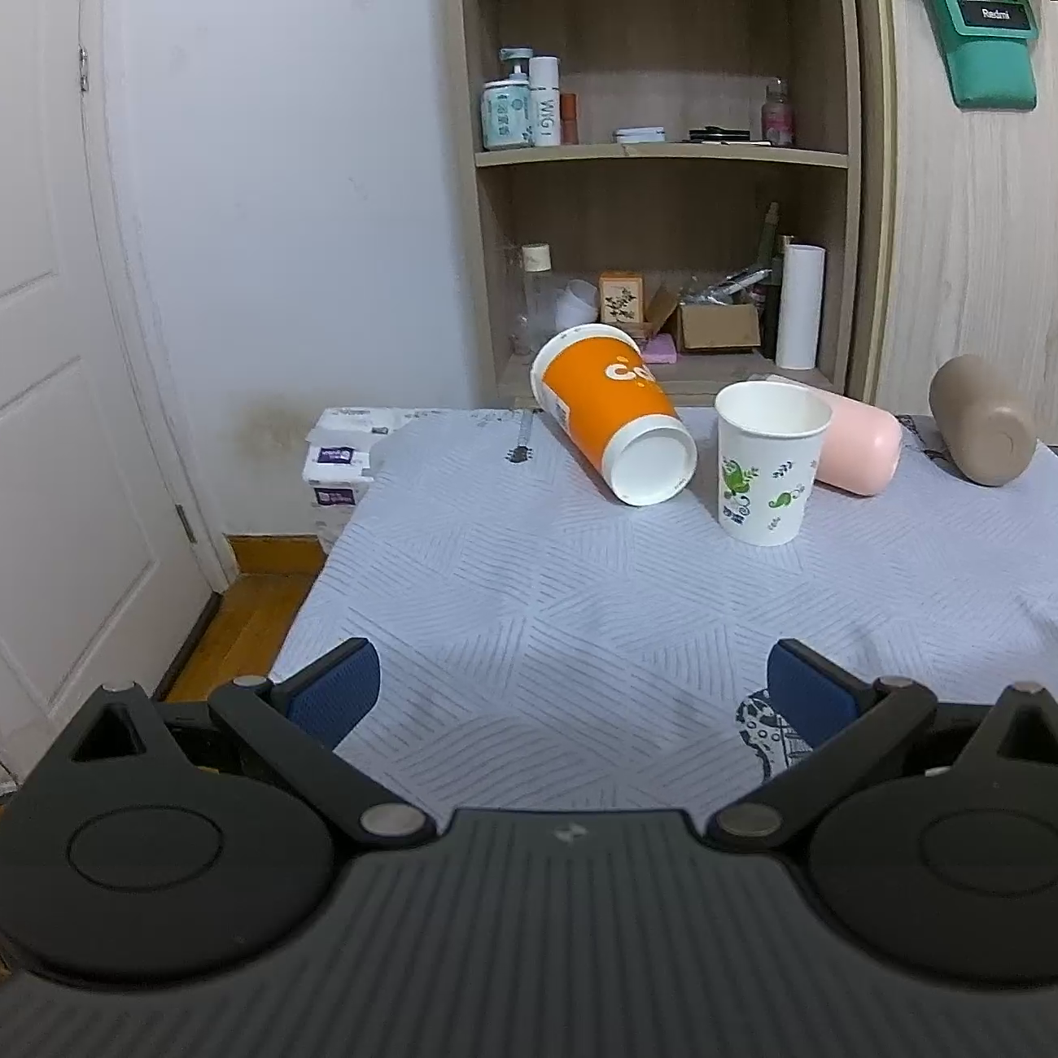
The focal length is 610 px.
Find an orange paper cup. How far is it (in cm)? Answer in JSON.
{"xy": [609, 410], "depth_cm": 38.0}
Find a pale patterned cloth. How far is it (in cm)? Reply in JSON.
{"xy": [641, 619], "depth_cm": 30.3}
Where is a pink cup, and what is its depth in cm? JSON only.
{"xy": [855, 443], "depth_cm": 36.7}
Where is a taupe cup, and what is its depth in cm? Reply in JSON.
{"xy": [981, 418], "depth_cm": 36.6}
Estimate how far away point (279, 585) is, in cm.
142.8
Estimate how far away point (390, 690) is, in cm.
26.6
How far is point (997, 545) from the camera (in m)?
0.330
